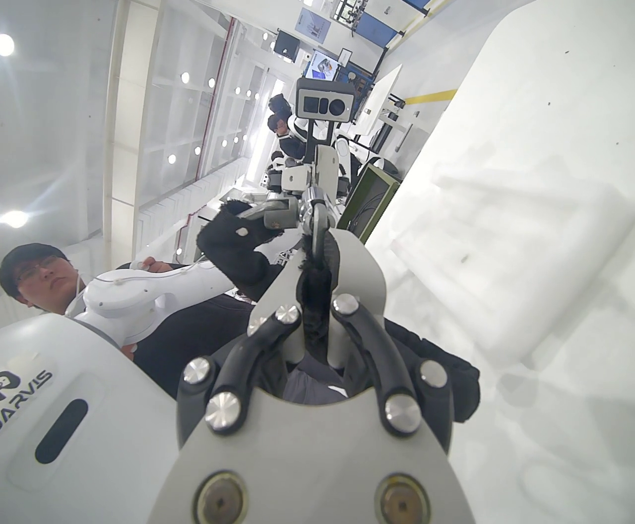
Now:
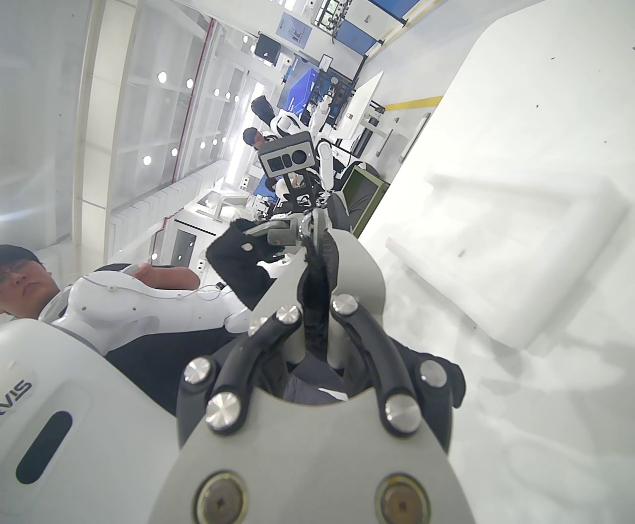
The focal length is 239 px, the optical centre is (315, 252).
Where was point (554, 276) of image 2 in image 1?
[550, 287]
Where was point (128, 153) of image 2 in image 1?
[154, 152]
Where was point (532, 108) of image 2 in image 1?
[543, 106]
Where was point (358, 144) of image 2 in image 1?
[377, 139]
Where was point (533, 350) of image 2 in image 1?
[528, 362]
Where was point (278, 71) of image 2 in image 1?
[298, 67]
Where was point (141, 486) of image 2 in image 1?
[147, 469]
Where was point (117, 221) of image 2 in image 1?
[145, 217]
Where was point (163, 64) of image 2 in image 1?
[186, 64]
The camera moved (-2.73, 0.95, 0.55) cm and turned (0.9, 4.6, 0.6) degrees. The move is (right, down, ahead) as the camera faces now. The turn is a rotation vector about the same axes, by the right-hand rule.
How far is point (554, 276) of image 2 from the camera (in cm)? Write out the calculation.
In image 1: (550, 287)
Lens distortion: too large to triangulate
Depth by eye ~ 18.8 cm
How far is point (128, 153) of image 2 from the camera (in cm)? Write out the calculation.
In image 1: (154, 152)
Lens distortion: too large to triangulate
Depth by eye ~ 380.5 cm
